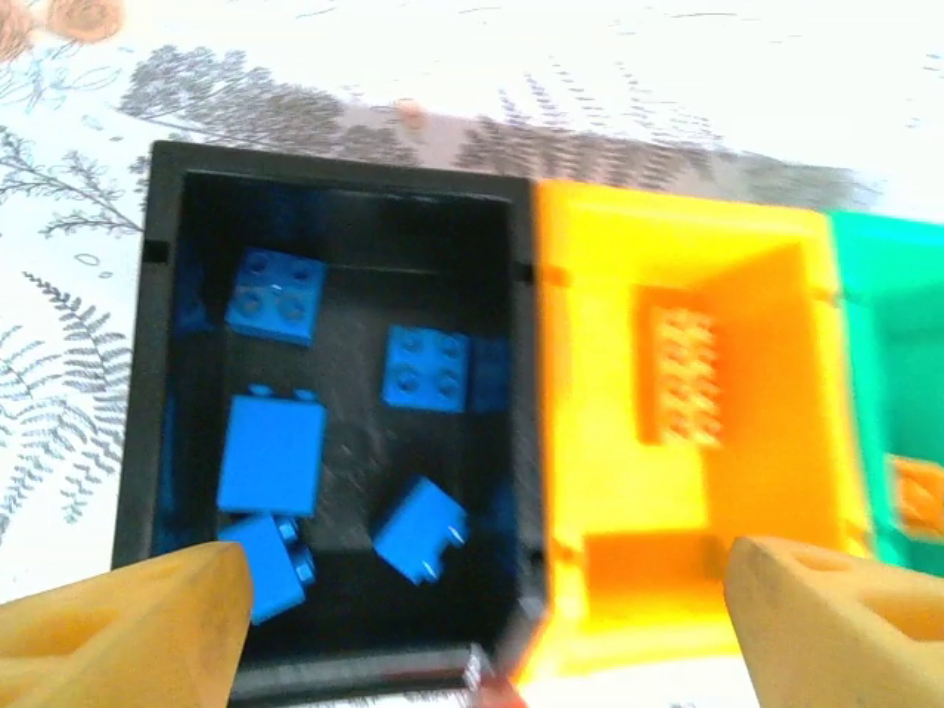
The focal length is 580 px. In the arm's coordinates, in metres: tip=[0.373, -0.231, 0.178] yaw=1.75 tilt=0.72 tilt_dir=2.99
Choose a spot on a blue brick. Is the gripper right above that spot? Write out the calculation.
Blue brick: pixel (276, 294)
Where the gripper would land: (393, 520)
Error right in the image ≈ -0.047 m
Error up in the image ≈ 0.085 m
Image right, in the arm's axes = (cos(yaw), sin(yaw)) = (cos(1.75), sin(1.75)) = (-0.178, 0.984)
Image up, in the arm's axes = (-sin(yaw), cos(yaw)) = (-0.984, -0.178)
Move = error right * image right + error up * image up = -0.047 * (-0.178, 0.984) + 0.085 * (-0.984, -0.178) = (-0.075, -0.061) m
New position = tip + move = (0.373, -0.231) + (-0.075, -0.061) = (0.298, -0.292) m
Distance to move = sqrt((-0.075)^2 + (-0.061)^2) = 0.097 m
Lined up (within 0.02 m)? 0.097 >= 0.02, so no
